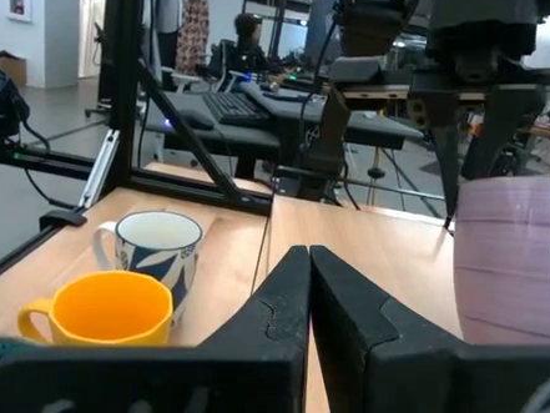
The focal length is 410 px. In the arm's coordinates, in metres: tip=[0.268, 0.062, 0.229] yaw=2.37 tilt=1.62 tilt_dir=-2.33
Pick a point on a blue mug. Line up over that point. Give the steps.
Blue mug: at (159, 236)
Going straight down, the gripper lands: below the picture
Gap right in the picture ≈ -0.110 m
Gap up in the picture ≈ 0.307 m
Picture right, in the arm's axes = (cos(yaw), sin(yaw)) = (cos(2.37), sin(2.37)) = (-0.717, 0.697)
Picture up, in the arm's axes = (-sin(yaw), cos(yaw)) = (-0.697, -0.717)
Move = gap right × picture right + gap up × picture up = -0.110 × (-0.717, 0.697) + 0.307 × (-0.697, -0.717) = (-0.135, -0.297) m
New position = tip + move = (0.268, 0.062) + (-0.135, -0.297) = (0.133, -0.235) m
Distance to move = √((-0.135)² + (-0.297)²) = 0.326 m
Lined up before moving (within 0.02 m)? 0.326 ≥ 0.02, so no
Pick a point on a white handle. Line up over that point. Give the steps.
White handle: at (109, 226)
Going straight down, the gripper lands: below the picture
Gap right in the picture ≈ -0.159 m
Gap up in the picture ≈ 0.291 m
Picture right, in the arm's axes = (cos(yaw), sin(yaw)) = (cos(2.37), sin(2.37)) = (-0.717, 0.697)
Picture up, in the arm's axes = (-sin(yaw), cos(yaw)) = (-0.697, -0.717)
Move = gap right × picture right + gap up × picture up = -0.159 × (-0.717, 0.697) + 0.291 × (-0.697, -0.717) = (-0.089, -0.319) m
New position = tip + move = (0.268, 0.062) + (-0.089, -0.319) = (0.179, -0.257) m
Distance to move = √((-0.089)² + (-0.319)²) = 0.331 m
Lined up before moving (within 0.02 m)? 0.331 ≥ 0.02, so no
